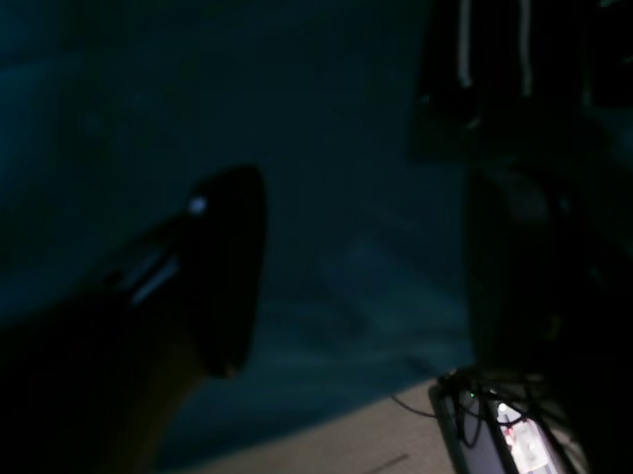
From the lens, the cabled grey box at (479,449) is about 0.883 m away.
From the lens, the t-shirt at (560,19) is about 0.208 m away.
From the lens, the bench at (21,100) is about 0.254 m away.
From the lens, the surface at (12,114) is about 0.253 m away.
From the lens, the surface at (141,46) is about 0.248 m away.
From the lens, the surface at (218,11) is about 0.244 m away.
